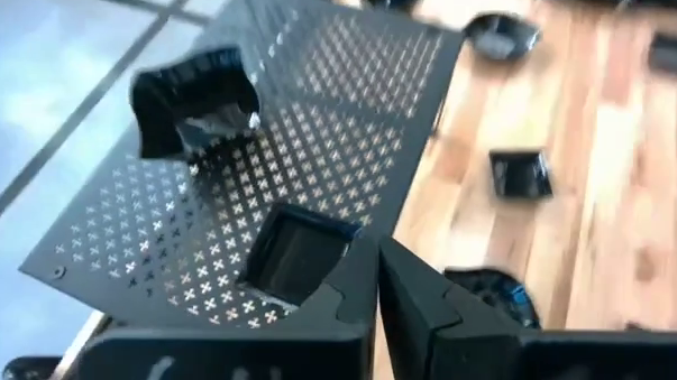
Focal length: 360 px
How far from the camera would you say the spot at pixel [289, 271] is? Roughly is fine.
approx. 9 inches
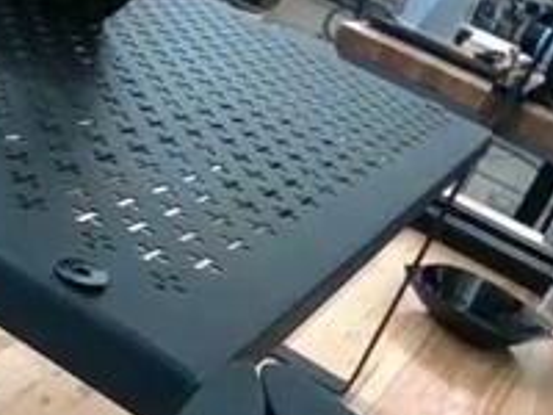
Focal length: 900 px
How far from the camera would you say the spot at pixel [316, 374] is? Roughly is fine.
approx. 19 inches
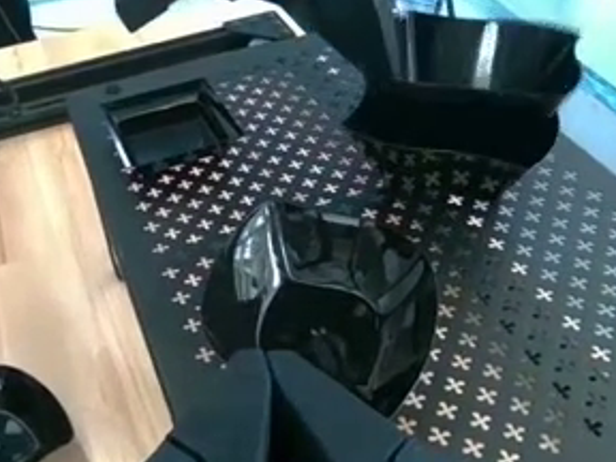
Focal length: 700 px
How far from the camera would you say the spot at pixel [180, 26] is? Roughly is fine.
approx. 30 inches
